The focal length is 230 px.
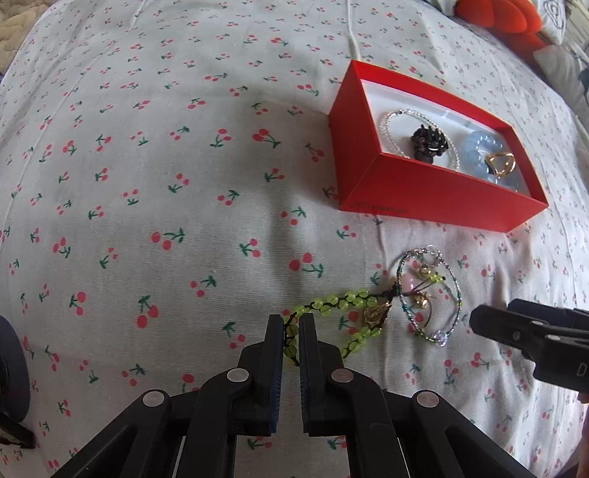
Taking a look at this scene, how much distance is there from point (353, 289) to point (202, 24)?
0.327 metres

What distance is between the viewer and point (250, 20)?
0.236 m

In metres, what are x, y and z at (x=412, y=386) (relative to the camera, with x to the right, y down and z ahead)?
(0.070, 0.084, 0.136)

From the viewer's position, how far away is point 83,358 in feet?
0.358

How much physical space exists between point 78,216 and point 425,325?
0.236 metres

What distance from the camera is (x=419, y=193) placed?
0.151 metres

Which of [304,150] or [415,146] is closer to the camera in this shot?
[415,146]

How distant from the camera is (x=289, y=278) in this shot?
0.486 ft

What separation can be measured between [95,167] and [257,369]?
0.174 meters

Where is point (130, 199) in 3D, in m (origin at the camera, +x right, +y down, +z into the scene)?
(-0.102, -0.030, 0.144)

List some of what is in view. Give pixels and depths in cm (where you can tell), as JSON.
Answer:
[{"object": "red box", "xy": [423, 194], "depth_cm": 15.2}, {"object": "green bead bracelet", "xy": [342, 300]}, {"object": "orange cushion", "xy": [504, 18]}, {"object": "thin multicolour bead bracelet", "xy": [430, 294]}]

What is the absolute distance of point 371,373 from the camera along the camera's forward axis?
0.443ft

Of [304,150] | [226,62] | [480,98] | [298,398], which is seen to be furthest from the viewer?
[480,98]

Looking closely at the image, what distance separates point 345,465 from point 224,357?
0.090 meters

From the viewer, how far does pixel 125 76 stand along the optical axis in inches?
7.21

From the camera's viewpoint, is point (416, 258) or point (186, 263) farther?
point (416, 258)

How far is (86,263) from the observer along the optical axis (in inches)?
5.00

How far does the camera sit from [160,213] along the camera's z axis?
0.476ft
